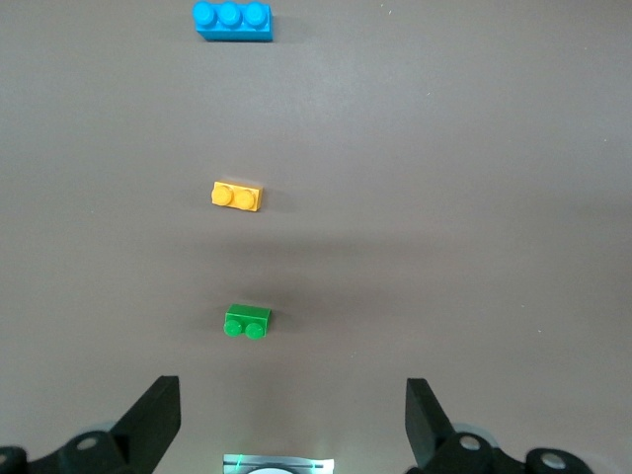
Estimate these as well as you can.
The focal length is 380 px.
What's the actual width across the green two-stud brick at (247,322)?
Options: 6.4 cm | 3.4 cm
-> 6.4 cm
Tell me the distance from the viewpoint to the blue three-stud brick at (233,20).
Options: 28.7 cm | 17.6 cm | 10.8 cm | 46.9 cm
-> 46.9 cm
